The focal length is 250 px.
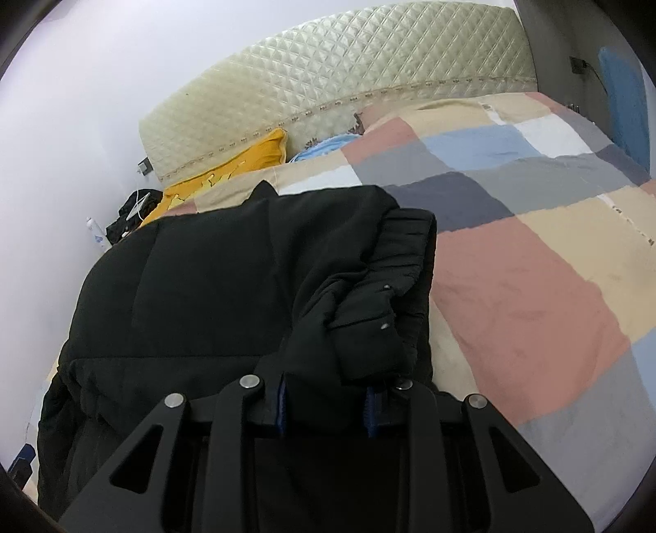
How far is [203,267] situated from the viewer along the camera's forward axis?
0.433ft

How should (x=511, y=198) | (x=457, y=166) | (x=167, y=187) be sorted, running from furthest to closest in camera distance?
(x=167, y=187) > (x=457, y=166) > (x=511, y=198)

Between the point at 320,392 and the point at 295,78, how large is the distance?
0.95 meters

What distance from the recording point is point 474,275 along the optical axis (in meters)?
0.23

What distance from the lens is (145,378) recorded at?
109 mm

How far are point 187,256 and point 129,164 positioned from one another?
152.1 cm

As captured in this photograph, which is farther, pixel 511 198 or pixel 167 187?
pixel 167 187

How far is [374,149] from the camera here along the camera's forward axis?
1.751 feet

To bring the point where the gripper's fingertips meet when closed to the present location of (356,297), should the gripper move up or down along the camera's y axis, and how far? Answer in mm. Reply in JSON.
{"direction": "up", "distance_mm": 27}

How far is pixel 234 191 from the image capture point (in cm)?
62.1

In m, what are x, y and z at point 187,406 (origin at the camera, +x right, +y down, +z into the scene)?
(-0.041, 0.041, 0.060)

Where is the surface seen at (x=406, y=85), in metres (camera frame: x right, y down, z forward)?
(0.276, -0.632, 0.655)

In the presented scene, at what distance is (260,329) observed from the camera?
0.394 feet

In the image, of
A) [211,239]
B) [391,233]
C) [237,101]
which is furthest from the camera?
[237,101]

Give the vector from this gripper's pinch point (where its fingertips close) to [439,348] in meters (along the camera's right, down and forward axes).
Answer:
(0.094, 0.028, 0.059)

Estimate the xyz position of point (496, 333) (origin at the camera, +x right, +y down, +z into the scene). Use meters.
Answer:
(0.145, 0.053, 0.174)

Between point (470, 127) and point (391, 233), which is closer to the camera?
point (391, 233)

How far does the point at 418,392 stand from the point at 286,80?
96.8cm

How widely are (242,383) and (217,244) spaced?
0.291 ft

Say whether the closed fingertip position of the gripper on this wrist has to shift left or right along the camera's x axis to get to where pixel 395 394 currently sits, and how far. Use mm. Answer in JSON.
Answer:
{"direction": "right", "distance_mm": 22}

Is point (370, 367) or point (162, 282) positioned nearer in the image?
point (370, 367)

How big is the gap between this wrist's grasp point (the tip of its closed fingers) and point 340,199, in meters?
0.07

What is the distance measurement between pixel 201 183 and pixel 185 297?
2.656 ft

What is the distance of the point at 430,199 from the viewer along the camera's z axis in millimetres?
357

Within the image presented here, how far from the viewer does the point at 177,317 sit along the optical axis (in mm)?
123

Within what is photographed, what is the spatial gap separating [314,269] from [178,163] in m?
1.16

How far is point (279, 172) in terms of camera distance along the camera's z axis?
0.63 m
